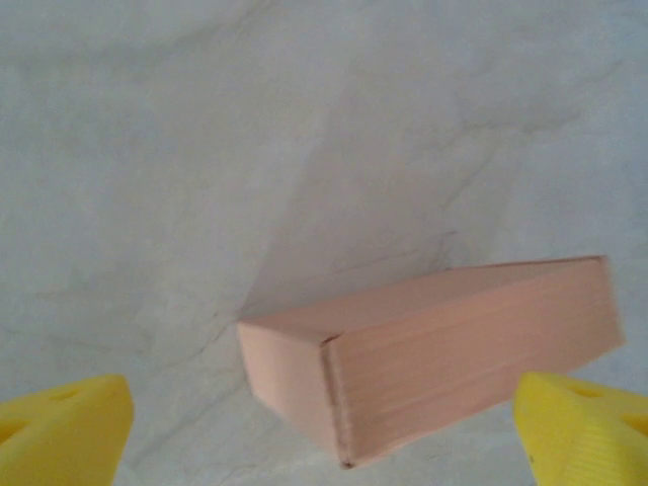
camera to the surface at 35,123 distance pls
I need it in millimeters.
around 179 mm
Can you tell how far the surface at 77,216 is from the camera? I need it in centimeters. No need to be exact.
around 18 cm
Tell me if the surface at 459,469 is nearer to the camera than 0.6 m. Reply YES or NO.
YES
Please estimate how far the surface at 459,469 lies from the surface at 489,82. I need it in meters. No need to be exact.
around 0.28 m
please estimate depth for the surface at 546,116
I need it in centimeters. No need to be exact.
around 34 cm
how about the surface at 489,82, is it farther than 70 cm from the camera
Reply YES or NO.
NO
